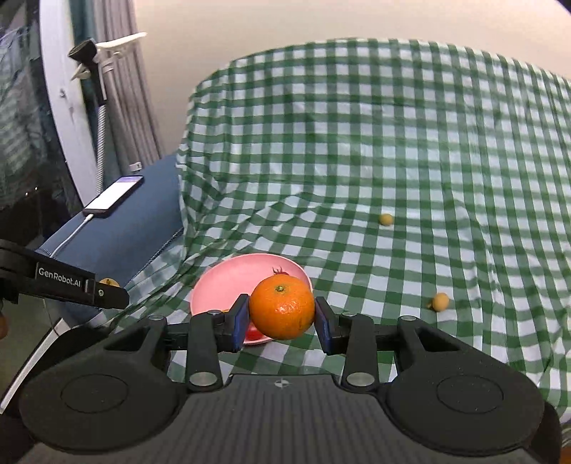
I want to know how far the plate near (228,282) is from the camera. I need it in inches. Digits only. 18.5
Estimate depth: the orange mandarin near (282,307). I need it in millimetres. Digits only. 122
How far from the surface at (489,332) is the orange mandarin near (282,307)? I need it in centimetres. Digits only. 37.6
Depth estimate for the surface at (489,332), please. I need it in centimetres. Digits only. 29.4
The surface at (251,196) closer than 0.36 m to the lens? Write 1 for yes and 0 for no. 0
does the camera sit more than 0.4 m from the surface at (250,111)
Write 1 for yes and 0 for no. 1
